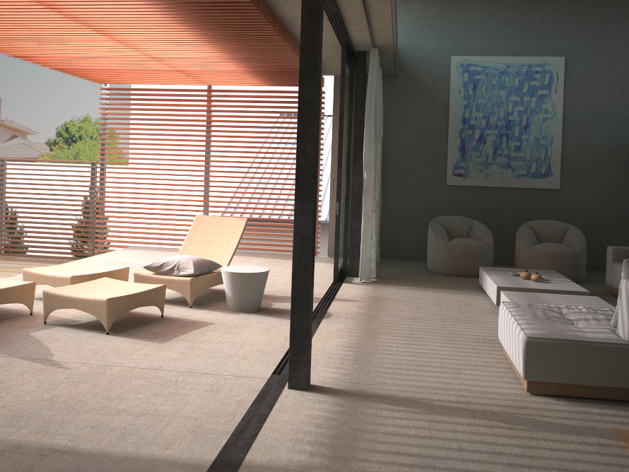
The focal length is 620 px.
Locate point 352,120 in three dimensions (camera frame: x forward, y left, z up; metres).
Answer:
(8.44, -0.52, 1.58)

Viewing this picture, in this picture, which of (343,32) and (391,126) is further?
(391,126)

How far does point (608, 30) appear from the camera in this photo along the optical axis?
370 inches

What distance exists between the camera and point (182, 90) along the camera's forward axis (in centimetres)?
1046

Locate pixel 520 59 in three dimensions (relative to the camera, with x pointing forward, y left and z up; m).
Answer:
(9.57, -3.22, 2.75)

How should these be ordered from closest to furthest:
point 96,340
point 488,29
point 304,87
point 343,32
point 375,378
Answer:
point 304,87, point 375,378, point 96,340, point 343,32, point 488,29

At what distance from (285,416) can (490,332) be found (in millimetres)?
2670

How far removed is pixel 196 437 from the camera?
324 centimetres

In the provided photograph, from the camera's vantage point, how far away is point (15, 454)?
9.75 feet

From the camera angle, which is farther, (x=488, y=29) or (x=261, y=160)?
(x=261, y=160)

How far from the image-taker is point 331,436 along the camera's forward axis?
10.7 feet

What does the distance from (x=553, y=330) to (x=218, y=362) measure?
225cm

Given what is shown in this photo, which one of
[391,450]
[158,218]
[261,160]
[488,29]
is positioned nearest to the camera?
[391,450]

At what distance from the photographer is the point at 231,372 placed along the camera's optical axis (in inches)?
168

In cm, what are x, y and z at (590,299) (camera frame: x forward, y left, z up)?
(593, -258, -58)

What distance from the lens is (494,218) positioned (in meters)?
9.89

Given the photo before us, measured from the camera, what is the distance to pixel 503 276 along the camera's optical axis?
7.11 m

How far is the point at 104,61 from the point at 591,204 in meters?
7.53

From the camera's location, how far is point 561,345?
12.8 feet

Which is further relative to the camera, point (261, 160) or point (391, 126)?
point (261, 160)

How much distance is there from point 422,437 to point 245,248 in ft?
24.6

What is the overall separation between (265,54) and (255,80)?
2.21 m

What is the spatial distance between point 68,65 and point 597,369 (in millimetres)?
7829
